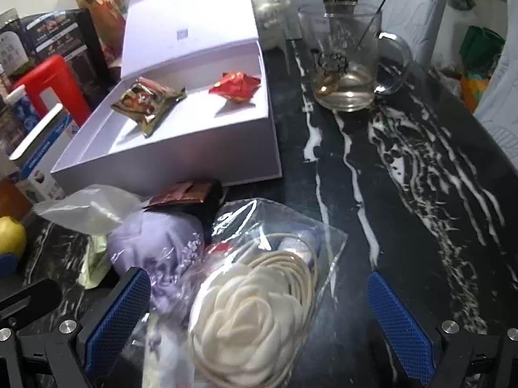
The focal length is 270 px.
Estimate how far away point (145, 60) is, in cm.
34.9
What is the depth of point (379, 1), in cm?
58.5
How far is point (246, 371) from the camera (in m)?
0.11
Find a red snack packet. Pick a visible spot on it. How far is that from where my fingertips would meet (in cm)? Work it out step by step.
Where the fingertips would meet: pixel (260, 264), depth ≈ 12.9 cm
Red snack packet: pixel (236, 86), depth ≈ 29.8 cm
Ahead = object depth − fingertip depth = 29.8 − 12.9 = 16.9 cm
Right of the fingertips ≈ -2.7 cm
Down from the fingertips ≈ -16.0 cm
Straight-line distance = √(ahead² + right² + down²) = √(16.9² + (-2.7)² + (-16.0)²) = 23.4 cm
